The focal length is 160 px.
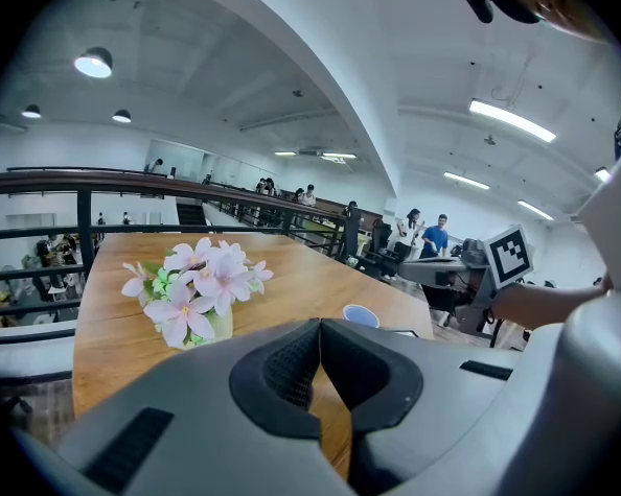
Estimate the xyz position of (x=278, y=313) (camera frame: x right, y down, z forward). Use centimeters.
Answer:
(-7.8, 16.0, 36.7)

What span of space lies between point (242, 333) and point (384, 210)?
5.417 meters

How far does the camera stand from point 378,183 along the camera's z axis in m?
4.830

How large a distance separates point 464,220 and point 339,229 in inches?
174.64

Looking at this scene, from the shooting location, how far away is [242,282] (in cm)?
20.2

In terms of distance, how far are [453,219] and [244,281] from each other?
5.814 meters

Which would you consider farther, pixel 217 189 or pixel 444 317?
pixel 444 317

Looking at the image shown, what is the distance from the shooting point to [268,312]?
36.0 centimetres

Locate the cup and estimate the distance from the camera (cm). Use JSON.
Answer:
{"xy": [360, 314], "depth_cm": 31.6}

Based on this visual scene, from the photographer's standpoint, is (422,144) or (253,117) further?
(253,117)

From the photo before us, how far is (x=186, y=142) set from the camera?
12.121 ft

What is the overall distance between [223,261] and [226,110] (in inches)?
236.82

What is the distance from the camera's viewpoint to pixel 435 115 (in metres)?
1.918

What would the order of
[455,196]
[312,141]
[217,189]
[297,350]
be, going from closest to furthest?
[297,350]
[217,189]
[455,196]
[312,141]

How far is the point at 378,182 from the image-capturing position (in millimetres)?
4827

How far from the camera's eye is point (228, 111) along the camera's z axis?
3670 millimetres

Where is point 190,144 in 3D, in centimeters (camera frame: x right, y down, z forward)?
(-385.8, -326.9, 382.0)

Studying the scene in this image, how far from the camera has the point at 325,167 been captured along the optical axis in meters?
5.466
